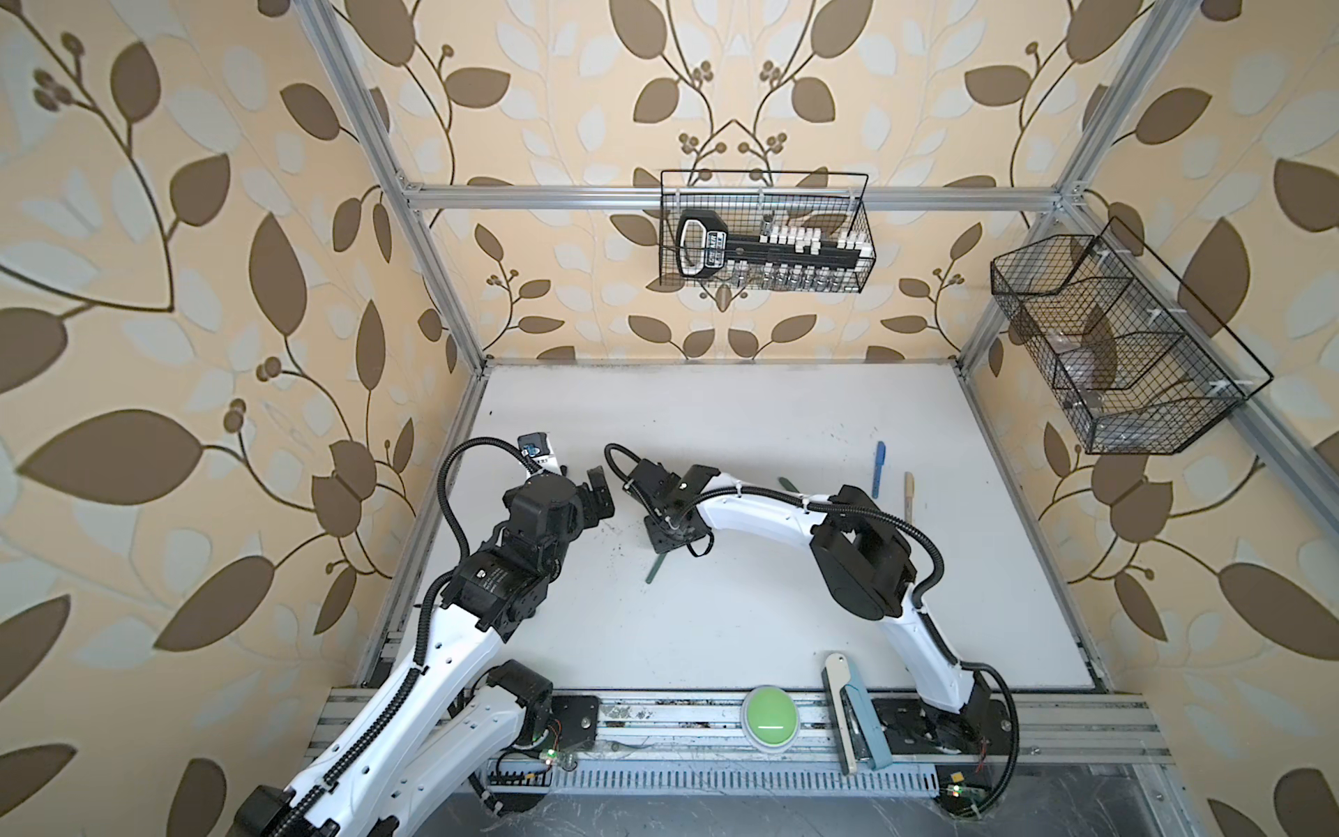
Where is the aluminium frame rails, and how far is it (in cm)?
(645, 728), 76.3 cm
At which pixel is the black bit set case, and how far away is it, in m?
(775, 257), 0.846 m
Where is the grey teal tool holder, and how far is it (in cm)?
(858, 736), 72.0 cm
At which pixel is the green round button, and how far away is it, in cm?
(770, 720), 73.2 cm
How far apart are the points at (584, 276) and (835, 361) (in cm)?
62.1
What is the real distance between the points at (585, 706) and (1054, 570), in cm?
86.0
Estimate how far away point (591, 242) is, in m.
1.013
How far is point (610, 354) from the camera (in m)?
1.249
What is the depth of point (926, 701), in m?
0.657
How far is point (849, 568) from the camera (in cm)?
53.6
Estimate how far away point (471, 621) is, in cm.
49.2
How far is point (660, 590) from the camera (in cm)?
89.9
